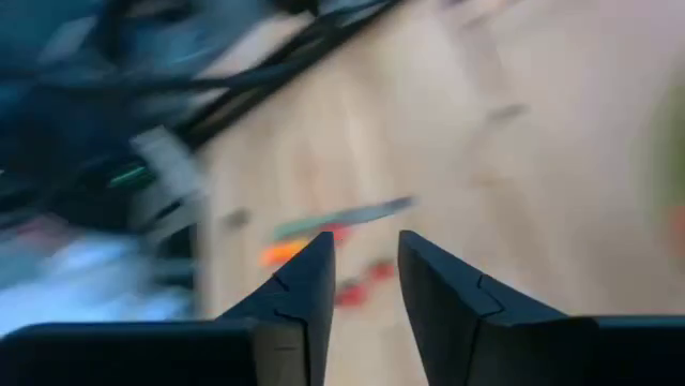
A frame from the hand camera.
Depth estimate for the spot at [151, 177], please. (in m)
0.737 meters.
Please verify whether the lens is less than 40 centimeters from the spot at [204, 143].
Nope.
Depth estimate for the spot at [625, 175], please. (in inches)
11.8 inches.
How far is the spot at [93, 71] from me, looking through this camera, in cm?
57.6 centimeters.
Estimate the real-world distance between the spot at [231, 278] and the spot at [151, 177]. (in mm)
346 millimeters.
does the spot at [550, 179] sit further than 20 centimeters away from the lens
Yep.
